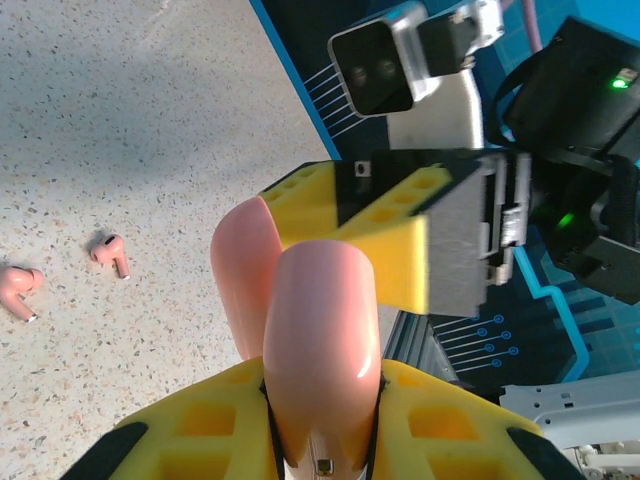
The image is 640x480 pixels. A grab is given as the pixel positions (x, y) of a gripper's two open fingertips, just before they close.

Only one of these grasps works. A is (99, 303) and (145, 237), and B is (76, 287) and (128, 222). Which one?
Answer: B

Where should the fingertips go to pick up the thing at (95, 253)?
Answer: [[79, 286], [131, 228]]

